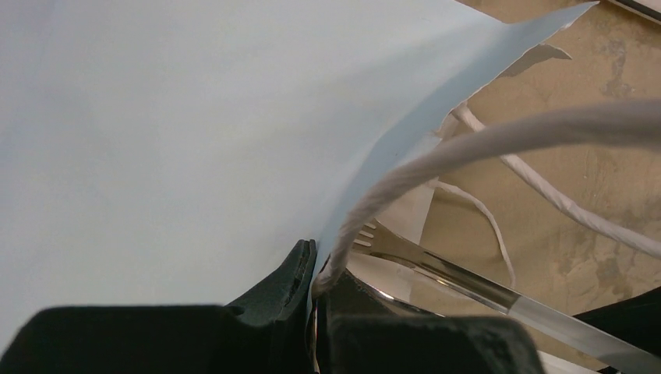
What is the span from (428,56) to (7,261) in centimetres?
34.6

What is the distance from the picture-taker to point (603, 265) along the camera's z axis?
30.5cm

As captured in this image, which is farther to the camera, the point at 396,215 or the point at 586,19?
the point at 586,19

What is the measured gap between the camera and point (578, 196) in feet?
0.981

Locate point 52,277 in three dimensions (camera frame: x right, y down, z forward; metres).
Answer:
(-0.205, 0.063, 0.241)

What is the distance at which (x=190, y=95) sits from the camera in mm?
252

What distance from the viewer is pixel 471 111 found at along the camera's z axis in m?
0.279

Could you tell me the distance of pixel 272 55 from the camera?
0.258 meters

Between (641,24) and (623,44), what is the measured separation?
0.084 feet

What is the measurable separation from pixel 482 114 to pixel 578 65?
4.15 inches

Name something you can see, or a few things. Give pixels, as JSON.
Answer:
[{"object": "white cord handle", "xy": [468, 148]}]

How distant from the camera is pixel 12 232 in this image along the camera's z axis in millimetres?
237

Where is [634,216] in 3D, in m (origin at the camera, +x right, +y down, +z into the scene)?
(0.279, 0.025, 0.309)

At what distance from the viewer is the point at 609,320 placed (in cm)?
17.3

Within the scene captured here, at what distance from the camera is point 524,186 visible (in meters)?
0.290

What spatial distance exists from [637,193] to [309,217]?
12.05 inches

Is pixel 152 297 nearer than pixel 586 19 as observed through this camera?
Yes
